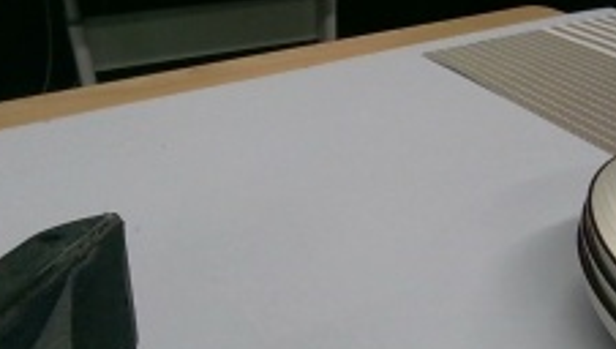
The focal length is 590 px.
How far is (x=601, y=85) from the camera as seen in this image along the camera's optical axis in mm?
462

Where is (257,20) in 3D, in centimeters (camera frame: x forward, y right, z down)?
(184.0, -14.8, -46.4)

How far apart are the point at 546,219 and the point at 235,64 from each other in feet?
1.009

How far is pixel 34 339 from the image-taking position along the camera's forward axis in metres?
0.066

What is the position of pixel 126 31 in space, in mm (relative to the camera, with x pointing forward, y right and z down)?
(1681, -487, -387)

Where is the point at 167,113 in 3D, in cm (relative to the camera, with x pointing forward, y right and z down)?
(42.8, -9.7, -4.2)

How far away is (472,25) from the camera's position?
62.1 centimetres

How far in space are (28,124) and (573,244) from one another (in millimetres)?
360

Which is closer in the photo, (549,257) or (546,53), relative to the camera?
(549,257)

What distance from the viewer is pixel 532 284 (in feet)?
0.870

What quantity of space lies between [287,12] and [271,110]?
151.0 centimetres

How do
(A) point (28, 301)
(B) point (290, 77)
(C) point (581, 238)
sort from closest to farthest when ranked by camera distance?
(A) point (28, 301)
(C) point (581, 238)
(B) point (290, 77)

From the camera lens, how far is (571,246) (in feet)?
0.951

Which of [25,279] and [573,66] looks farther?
[573,66]

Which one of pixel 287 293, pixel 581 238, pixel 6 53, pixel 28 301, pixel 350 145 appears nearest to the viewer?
pixel 28 301

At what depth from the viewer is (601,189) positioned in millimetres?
255

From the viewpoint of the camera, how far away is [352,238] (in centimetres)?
29.9

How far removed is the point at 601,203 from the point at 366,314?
115 mm

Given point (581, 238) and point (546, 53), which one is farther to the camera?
point (546, 53)

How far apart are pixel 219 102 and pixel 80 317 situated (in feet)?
1.245

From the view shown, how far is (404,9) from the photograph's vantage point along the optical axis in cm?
205.4

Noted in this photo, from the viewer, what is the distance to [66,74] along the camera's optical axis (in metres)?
1.703

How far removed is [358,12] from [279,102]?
64.31 inches
